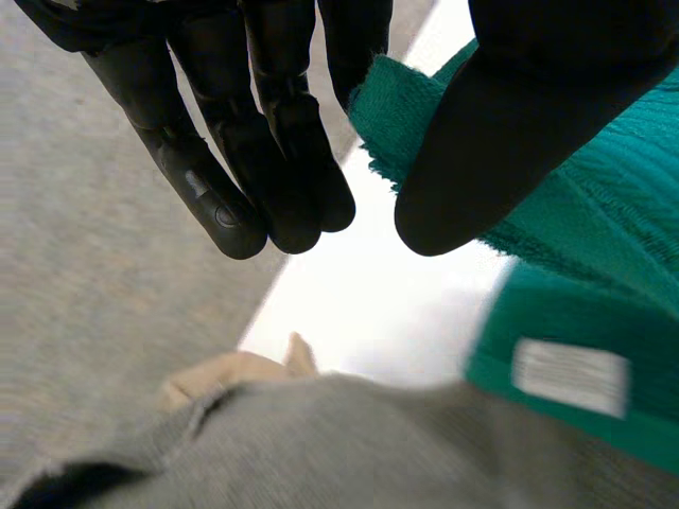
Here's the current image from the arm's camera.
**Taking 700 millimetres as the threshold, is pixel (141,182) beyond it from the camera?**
nope

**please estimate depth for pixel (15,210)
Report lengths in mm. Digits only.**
481

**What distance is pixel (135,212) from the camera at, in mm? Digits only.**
534

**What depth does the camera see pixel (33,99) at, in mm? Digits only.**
472

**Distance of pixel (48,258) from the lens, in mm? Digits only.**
501

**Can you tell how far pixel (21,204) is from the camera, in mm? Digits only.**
483

